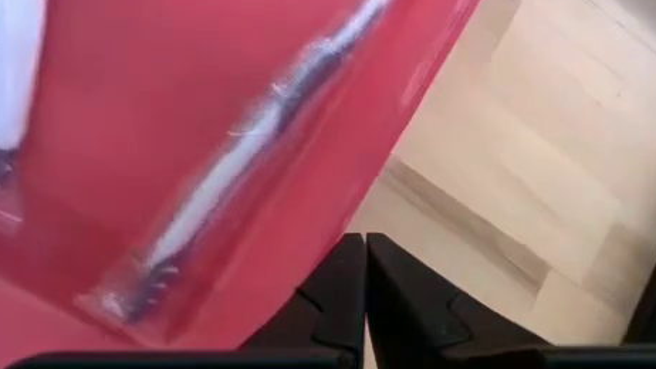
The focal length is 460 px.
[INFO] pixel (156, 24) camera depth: 153 mm
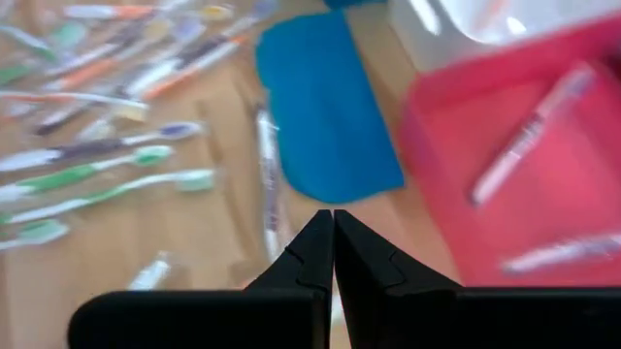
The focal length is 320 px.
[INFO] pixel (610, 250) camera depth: 250 mm
